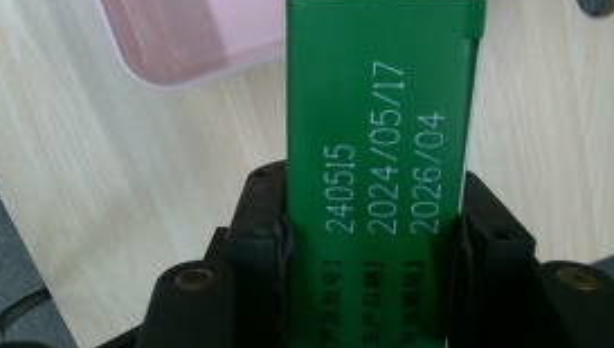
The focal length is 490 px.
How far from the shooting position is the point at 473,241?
0.079 meters

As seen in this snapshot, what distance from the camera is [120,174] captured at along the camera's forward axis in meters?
0.387

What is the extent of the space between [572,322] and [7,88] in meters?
0.400

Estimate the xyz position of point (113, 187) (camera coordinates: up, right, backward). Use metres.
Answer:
(-0.011, -0.153, -0.389)

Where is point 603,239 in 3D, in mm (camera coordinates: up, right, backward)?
(-63, 285, -462)

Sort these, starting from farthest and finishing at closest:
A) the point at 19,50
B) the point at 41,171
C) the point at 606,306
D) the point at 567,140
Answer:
the point at 567,140 → the point at 41,171 → the point at 19,50 → the point at 606,306

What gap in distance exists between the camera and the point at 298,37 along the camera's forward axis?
7.2 centimetres

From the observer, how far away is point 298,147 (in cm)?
7.7

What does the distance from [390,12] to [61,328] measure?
1.167m

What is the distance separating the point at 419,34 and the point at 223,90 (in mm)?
324

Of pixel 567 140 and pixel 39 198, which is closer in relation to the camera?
pixel 39 198

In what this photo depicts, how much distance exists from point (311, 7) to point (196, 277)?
43mm

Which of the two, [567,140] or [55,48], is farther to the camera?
[567,140]

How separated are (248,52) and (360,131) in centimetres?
31.7

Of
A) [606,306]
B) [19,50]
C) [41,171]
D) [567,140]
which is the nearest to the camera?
[606,306]

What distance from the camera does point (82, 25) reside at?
0.356 metres

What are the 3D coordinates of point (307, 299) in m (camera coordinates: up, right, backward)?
(-0.021, 0.000, -0.084)

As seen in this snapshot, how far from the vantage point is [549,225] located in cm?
45.1

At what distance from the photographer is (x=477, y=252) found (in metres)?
0.077

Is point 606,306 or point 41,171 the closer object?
point 606,306

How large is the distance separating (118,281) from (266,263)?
37.2 cm

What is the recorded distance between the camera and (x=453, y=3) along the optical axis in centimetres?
6.9

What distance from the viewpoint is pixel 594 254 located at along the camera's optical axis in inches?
18.32
